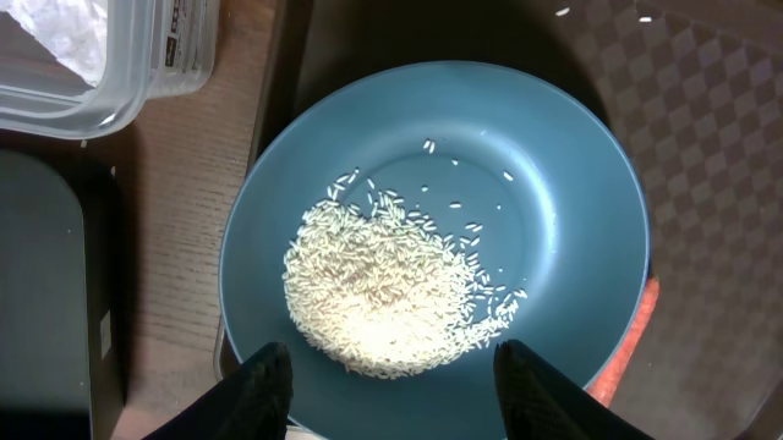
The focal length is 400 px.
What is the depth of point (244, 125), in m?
0.20
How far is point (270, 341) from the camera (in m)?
0.21
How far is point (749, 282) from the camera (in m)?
0.26
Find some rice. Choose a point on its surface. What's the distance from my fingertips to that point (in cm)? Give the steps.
Where the fingertips would meet: pixel (390, 360), depth ≈ 9.5 cm
Rice: pixel (379, 281), depth ≈ 22.4 cm
Ahead = object depth - fingertip depth = 22.4 - 9.5 = 12.9 cm
Right of the fingertips ≈ -0.7 cm
Down from the fingertips ≈ 0.1 cm
Total distance = sqrt(ahead^2 + right^2 + down^2) = sqrt(12.9^2 + (-0.7)^2 + 0.1^2) = 12.9 cm
